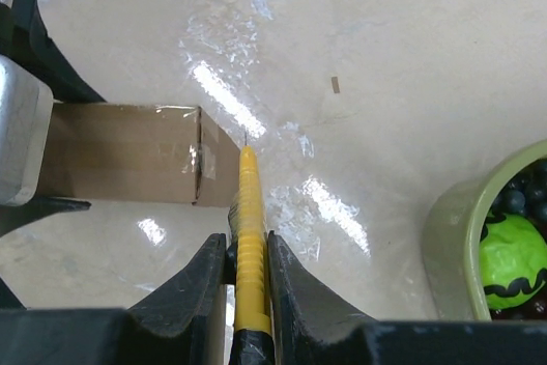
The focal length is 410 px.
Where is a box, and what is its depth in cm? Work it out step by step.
Location: (112, 152)
Edge pixels: (137, 201), (142, 106)
Size in pixels = √((142 - 137)² + (201 - 106)²) = 95 px
True size ≈ 5.8 cm
Distance from the camera = focal length · true size / size in pixels = 410 · 5.8 / 95 = 25.0 cm
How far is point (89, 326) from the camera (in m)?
0.034
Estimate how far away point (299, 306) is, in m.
0.083
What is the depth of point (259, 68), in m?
0.435
